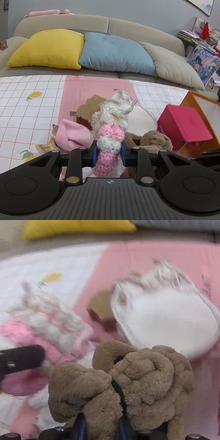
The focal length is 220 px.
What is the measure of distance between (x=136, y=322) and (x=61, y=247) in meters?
0.495

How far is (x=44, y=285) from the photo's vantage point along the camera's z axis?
0.518 m

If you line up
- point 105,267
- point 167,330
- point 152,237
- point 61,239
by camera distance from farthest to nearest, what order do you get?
point 61,239 → point 152,237 → point 105,267 → point 167,330

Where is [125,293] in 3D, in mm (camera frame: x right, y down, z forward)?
(20, -49, 294)

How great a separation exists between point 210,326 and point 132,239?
0.405 meters

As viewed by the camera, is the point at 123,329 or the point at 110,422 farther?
the point at 123,329

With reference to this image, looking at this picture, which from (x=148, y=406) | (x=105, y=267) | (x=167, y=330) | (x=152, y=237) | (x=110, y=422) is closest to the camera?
(x=110, y=422)

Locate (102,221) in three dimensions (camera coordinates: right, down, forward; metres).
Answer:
(-0.018, -0.302, 0.574)

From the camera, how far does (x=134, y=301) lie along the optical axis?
29.1 centimetres

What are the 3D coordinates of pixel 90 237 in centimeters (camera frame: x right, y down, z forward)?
(-5.7, -27.8, 63.3)

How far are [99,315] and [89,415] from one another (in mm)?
239

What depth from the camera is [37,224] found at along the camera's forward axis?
2.242 feet

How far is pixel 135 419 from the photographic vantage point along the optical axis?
0.130 meters

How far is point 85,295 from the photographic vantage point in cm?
44.4

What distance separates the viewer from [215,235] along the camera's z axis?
1.752 ft

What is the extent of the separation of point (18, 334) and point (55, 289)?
34.1 centimetres

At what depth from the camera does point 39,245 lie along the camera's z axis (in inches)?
28.47

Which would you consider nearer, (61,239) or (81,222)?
(81,222)

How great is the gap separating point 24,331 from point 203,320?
201 millimetres

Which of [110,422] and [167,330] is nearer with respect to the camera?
[110,422]

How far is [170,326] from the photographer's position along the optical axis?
262 millimetres

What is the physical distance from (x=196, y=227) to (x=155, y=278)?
0.325 m

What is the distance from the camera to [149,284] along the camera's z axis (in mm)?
299
